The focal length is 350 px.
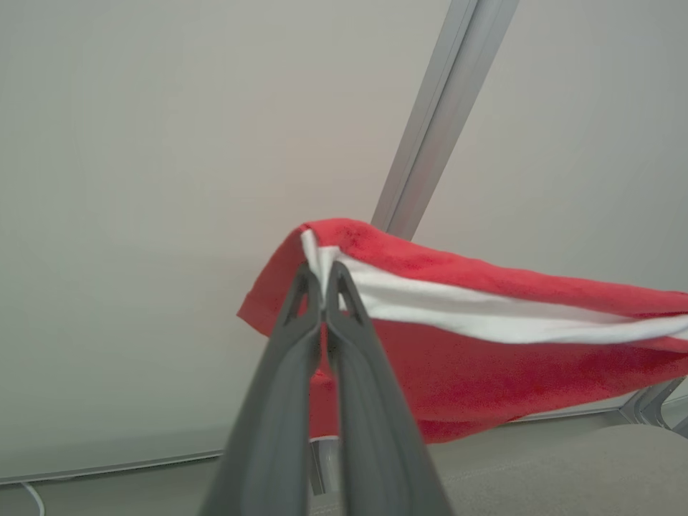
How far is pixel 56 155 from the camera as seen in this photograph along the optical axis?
0.308 m

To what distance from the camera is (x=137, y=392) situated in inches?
19.80

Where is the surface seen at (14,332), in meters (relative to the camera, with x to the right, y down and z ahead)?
(-0.397, 0.091, 0.407)

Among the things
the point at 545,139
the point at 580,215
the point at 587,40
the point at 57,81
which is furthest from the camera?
the point at 580,215

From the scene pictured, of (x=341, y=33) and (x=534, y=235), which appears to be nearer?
(x=341, y=33)

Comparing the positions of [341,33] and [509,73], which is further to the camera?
[509,73]

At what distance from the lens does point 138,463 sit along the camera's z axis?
0.563m

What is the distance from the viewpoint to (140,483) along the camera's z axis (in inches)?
21.28

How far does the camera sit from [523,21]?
13.28 inches

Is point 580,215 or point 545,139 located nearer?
point 545,139

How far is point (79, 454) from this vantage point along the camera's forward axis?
54.9cm

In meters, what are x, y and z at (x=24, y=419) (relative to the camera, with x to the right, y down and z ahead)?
(-0.460, 0.234, 0.487)

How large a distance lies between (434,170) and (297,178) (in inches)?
6.31

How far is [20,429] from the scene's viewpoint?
1.630 feet

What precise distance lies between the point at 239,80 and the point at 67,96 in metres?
0.145

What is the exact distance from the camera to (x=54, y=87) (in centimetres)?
27.7

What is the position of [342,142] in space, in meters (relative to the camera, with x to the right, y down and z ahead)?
(0.000, -0.121, 0.364)

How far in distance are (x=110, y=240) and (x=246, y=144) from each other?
18.0 centimetres

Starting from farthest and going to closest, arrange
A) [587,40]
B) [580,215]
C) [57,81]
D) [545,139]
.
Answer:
[580,215] > [545,139] > [587,40] > [57,81]

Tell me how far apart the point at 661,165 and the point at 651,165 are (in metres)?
0.019

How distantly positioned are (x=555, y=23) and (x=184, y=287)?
1.610 ft

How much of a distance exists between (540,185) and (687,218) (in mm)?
324

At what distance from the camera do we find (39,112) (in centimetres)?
28.4
